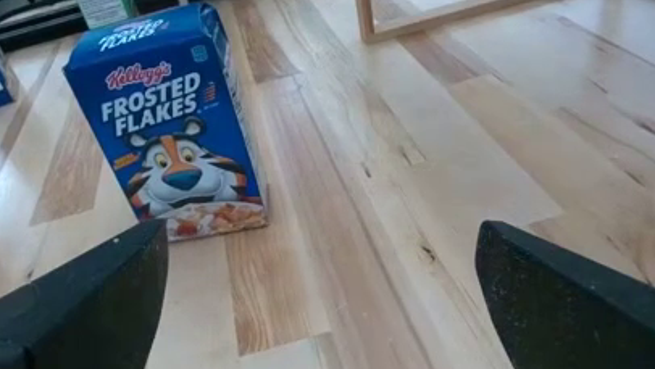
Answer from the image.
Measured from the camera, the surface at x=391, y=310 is 24.7 centimetres away.
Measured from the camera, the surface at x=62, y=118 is 46.5 centimetres away.
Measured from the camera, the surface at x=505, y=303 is 10.0 centimetres away.
